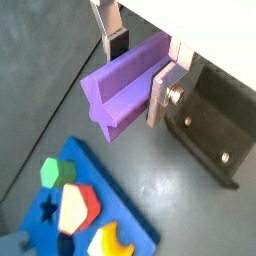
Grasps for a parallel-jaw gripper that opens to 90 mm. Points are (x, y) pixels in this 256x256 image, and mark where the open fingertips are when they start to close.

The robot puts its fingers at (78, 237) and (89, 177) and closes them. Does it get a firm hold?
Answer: Yes

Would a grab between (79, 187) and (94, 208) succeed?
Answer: No

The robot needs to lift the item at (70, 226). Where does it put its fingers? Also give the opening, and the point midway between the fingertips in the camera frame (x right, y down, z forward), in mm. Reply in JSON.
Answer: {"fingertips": [[82, 173], [87, 237]], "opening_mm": 80, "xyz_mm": [-69, 97, 269]}

